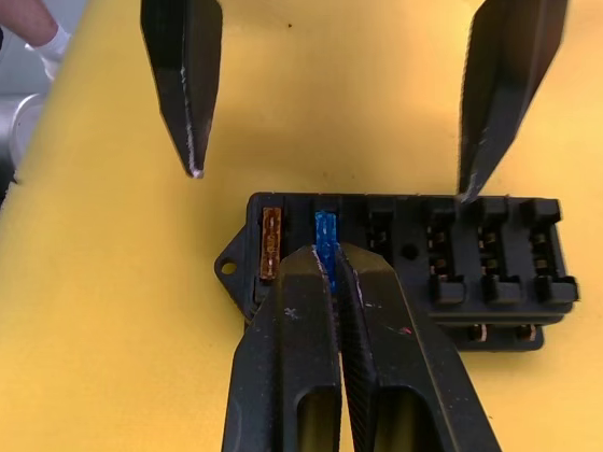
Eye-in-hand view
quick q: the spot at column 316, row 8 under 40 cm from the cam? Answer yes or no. yes
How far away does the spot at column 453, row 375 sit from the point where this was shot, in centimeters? 6.2 cm
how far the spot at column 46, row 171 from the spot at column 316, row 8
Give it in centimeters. 12.9 cm
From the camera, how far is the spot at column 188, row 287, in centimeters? 13.9 cm
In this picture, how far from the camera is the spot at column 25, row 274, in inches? 5.5 in
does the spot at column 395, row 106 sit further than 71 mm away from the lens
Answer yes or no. yes
